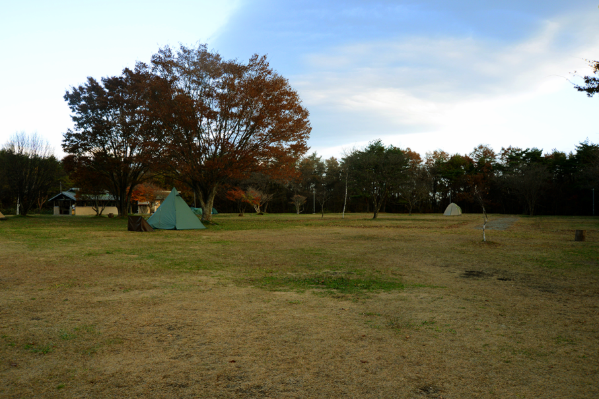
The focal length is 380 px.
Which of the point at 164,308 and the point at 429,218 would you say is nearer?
the point at 164,308

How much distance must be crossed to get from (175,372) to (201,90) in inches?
860

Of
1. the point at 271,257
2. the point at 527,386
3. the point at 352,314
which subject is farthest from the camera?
the point at 271,257

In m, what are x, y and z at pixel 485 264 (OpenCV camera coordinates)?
(4.40, 1.53, 9.05)

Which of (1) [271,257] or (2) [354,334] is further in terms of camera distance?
(1) [271,257]

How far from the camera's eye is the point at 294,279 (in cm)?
699

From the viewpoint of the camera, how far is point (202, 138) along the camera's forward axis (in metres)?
23.0

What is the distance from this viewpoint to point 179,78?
22.8 metres

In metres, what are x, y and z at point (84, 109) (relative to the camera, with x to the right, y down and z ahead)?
(-16.16, -6.79, 28.64)

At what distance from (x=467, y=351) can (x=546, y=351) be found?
0.73m

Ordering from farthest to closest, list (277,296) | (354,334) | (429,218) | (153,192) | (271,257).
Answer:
(153,192) → (429,218) → (271,257) → (277,296) → (354,334)

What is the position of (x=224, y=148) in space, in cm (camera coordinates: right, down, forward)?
(-449, -307, 2276)

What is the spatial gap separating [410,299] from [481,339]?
1736mm

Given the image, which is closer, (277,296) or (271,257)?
(277,296)

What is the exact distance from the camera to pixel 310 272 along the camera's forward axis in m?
7.78

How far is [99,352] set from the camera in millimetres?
3400

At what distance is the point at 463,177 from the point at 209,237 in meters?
52.9

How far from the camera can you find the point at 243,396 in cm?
265

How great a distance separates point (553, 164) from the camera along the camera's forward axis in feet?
175

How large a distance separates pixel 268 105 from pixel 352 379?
2077cm

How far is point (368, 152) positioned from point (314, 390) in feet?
150

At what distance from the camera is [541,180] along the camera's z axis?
4689 cm

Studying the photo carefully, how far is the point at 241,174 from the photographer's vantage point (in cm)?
2324
